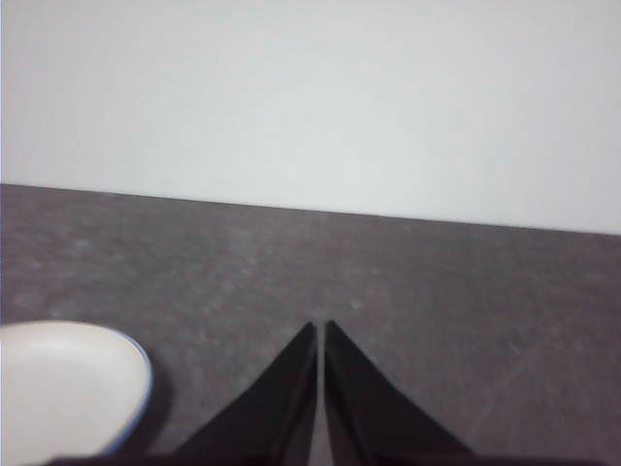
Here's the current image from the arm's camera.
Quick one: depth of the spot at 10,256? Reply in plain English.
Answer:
Seen from the camera, the spot at 10,256 lies at a depth of 0.591 metres.
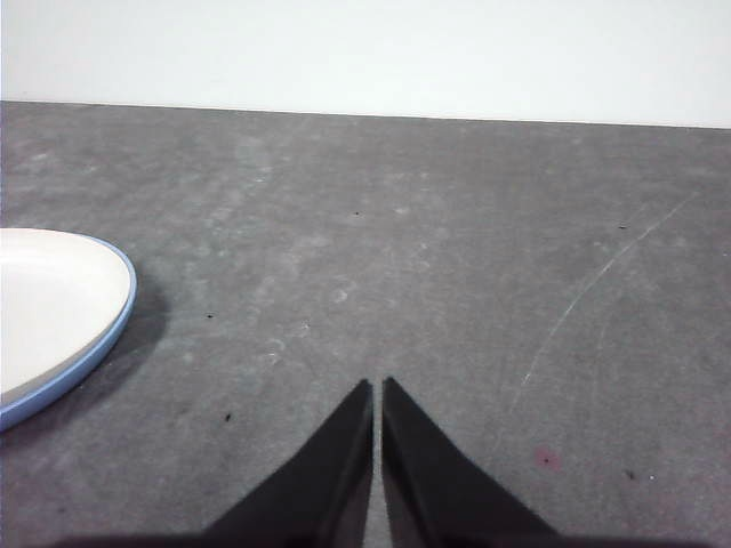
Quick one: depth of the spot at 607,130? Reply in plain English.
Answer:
Seen from the camera, the spot at 607,130 lies at a depth of 0.652 metres.
